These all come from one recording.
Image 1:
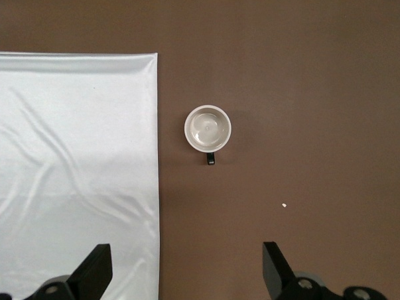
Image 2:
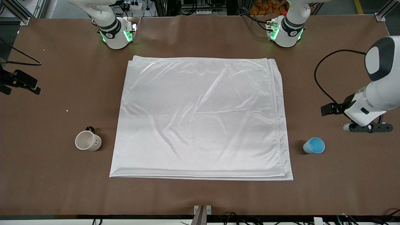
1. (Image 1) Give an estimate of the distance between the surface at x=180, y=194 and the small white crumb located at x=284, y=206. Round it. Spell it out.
ten inches
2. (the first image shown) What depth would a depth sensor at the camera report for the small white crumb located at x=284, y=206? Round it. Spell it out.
twenty-four inches
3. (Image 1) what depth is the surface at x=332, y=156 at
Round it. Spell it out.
twenty-four inches
